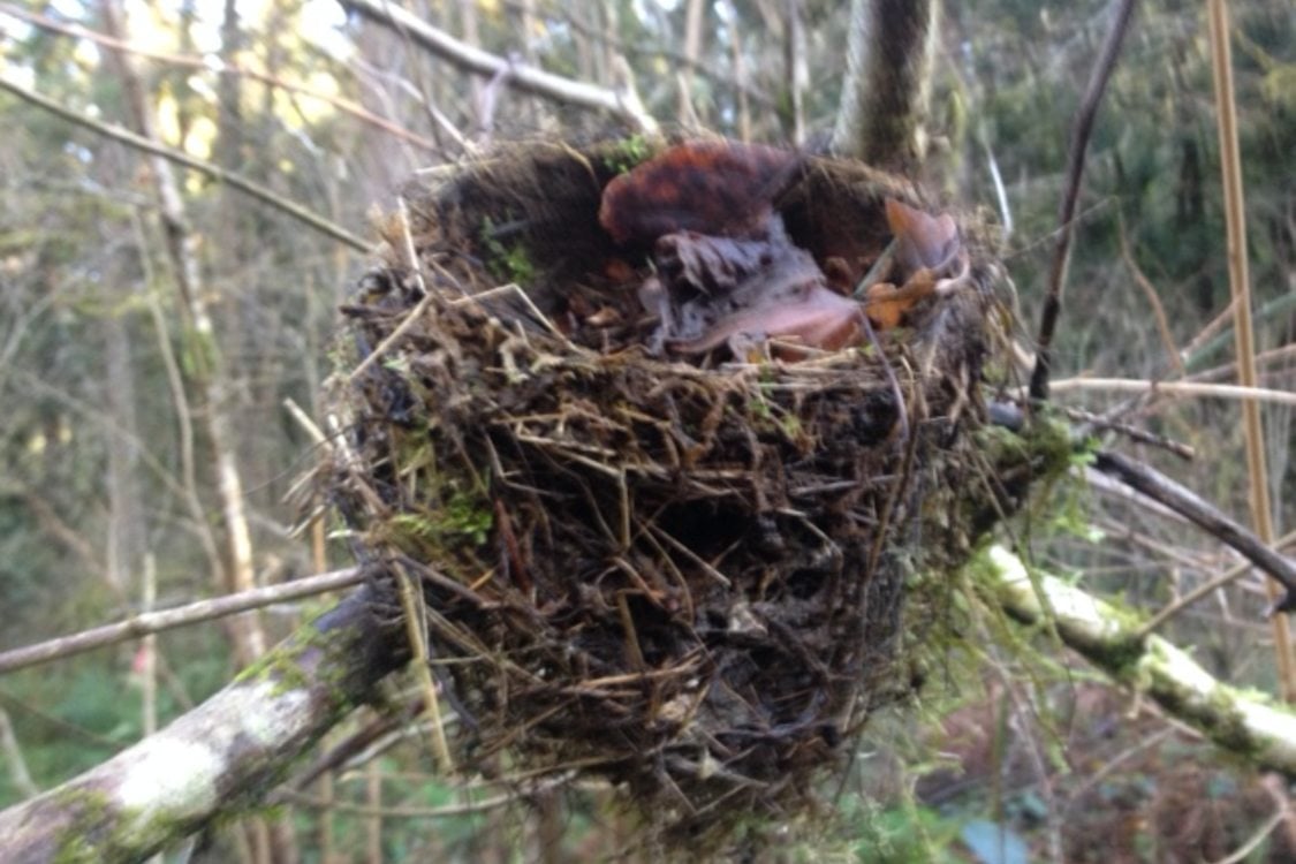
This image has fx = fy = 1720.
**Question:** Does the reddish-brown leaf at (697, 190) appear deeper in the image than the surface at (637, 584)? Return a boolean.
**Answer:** true

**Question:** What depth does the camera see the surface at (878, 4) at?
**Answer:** 36.1 centimeters

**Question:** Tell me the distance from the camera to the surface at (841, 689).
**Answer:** 33.1 centimeters

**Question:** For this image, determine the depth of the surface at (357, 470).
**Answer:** 31.6 centimeters

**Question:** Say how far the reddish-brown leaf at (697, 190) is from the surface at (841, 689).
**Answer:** 11.0 centimeters

